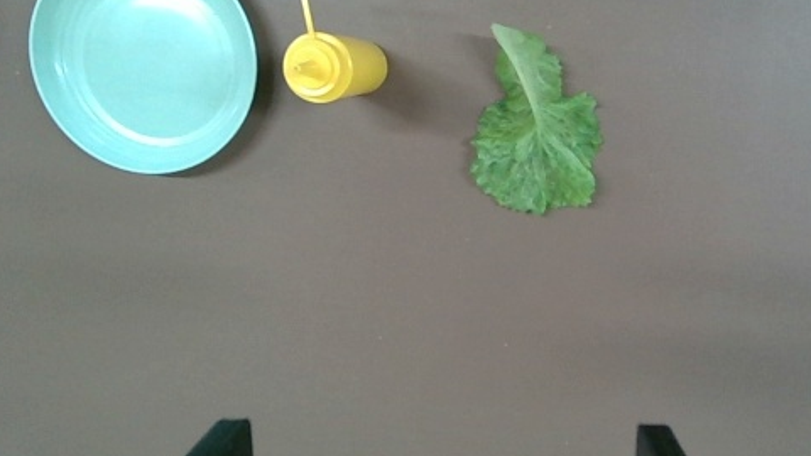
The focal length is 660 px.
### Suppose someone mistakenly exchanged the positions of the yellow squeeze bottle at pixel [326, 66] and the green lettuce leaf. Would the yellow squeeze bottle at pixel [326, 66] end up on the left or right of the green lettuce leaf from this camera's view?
right

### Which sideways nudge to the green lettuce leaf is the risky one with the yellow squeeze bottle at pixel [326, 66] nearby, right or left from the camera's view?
left

